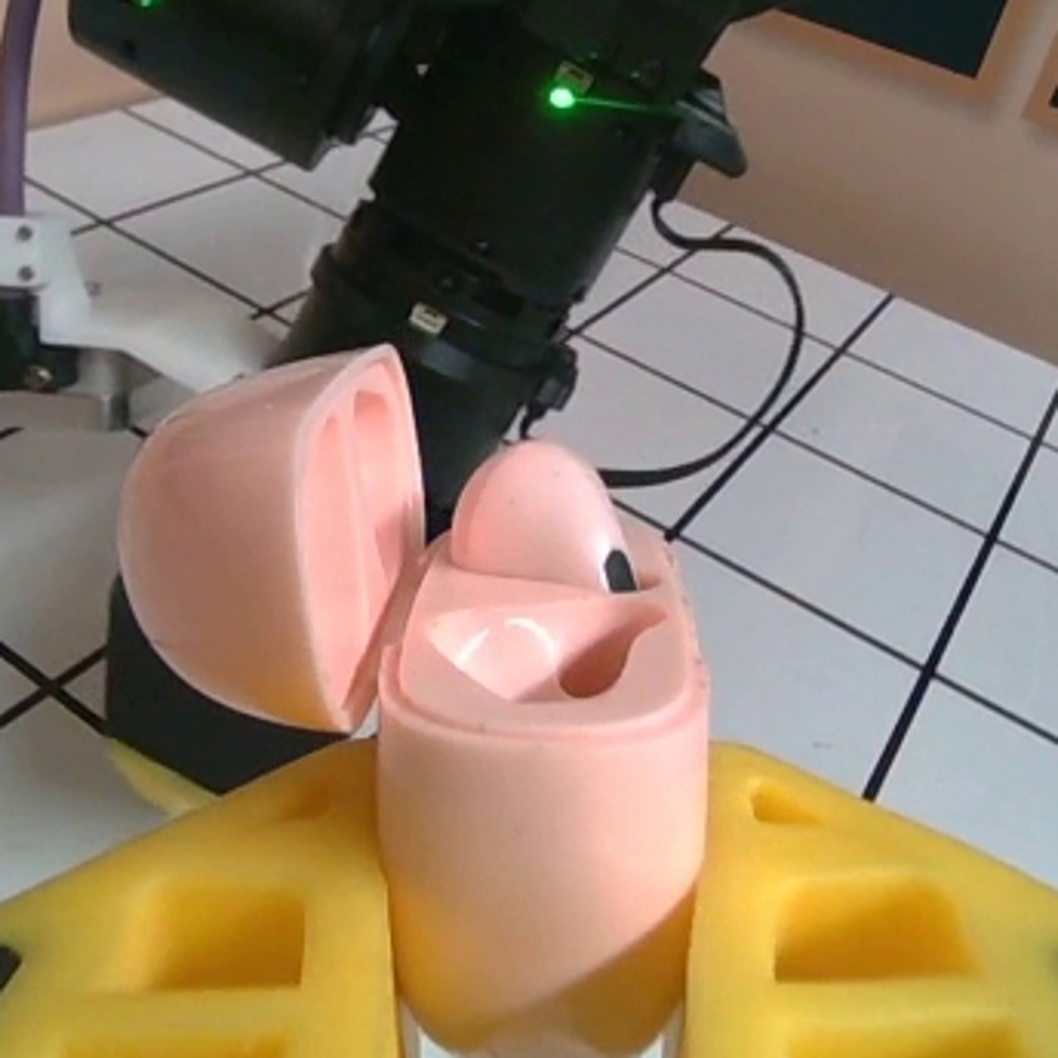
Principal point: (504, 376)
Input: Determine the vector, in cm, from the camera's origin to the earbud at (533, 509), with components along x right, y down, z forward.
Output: (0.2, 1.0, 9.0)
